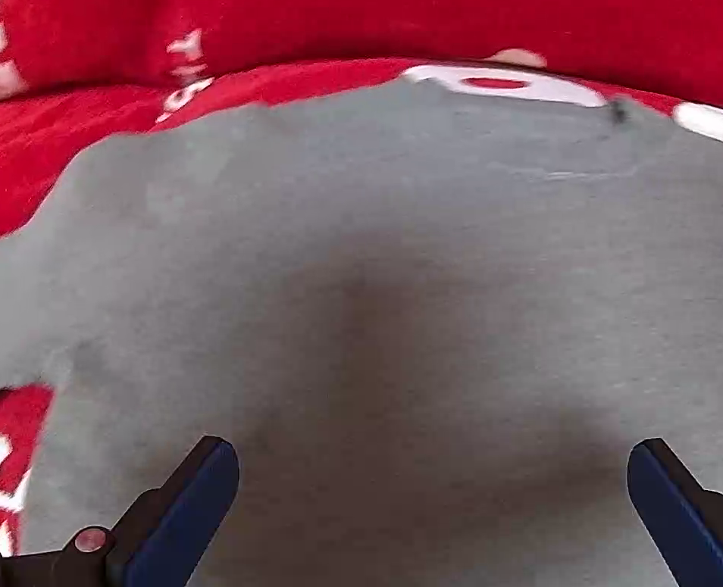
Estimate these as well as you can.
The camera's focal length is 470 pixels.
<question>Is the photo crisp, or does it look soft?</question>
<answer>It looks rather soft, with little fine detail showing.</answer>
<question>Camera-to-spot at (280, 229) range (centimeters)? A rough figure will do. Spell it out.</question>
<answer>twenty centimetres</answer>
<question>From the camera, how far is the point at pixel (426, 273) (centimeters)? A rough figure will do. Spell it out.</question>
<answer>eighteen centimetres</answer>
<question>Say whether the spot at (411, 190) is located less than 10 centimetres from the camera that shot this. Answer yes or no.</question>
<answer>no</answer>
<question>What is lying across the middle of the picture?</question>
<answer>A piece of grey cloth</answer>
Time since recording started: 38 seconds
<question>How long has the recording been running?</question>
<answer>38 seconds</answer>
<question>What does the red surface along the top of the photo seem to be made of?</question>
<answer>It seems to be made of soft fabric with a pale print on it.</answer>
<question>is the spot at (283, 173) behind the spot at (113, 435) depth-wise
Answer yes or no.</question>
<answer>yes</answer>
